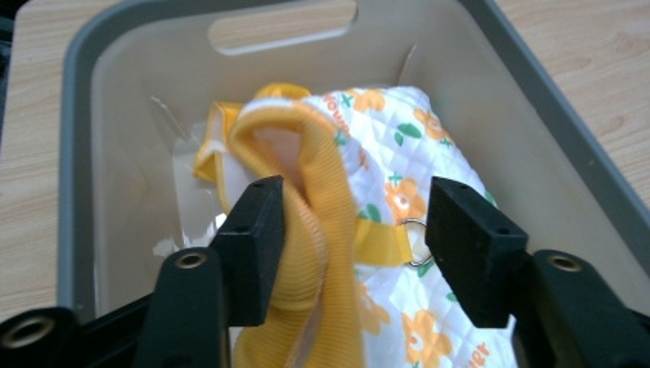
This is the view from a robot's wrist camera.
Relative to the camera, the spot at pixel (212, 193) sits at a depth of 20.6 cm.
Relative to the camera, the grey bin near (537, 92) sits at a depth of 14.6 cm.
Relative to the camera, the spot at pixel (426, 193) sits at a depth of 16.8 cm.
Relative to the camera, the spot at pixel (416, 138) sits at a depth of 16.9 cm.
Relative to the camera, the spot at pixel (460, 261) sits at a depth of 8.3 cm.
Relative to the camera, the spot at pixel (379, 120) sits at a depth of 17.6 cm.
